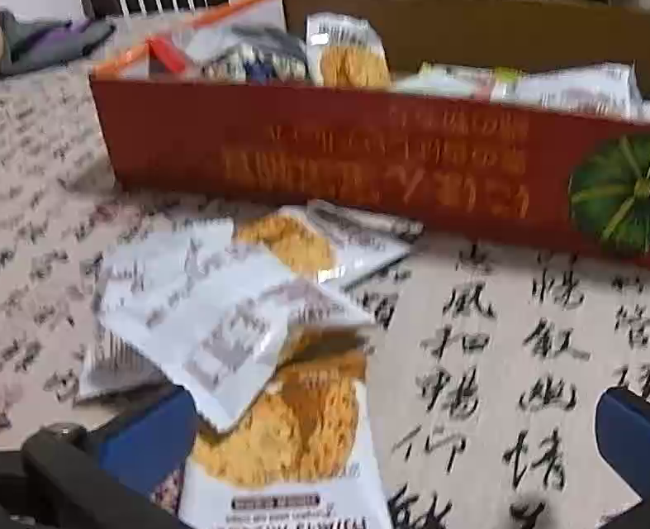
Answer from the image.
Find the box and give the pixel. (396, 162)
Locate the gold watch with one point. Can't see any gold watch
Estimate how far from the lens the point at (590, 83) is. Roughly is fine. Approx. 27 cm
